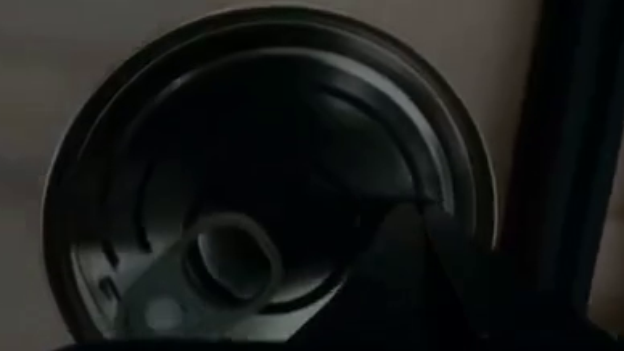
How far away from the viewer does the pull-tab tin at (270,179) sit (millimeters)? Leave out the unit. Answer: 145
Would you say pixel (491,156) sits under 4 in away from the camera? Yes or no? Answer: no
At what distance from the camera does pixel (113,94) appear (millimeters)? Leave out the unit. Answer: 134
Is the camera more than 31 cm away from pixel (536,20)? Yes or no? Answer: no
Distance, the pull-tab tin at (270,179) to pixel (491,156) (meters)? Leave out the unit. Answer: 0.065
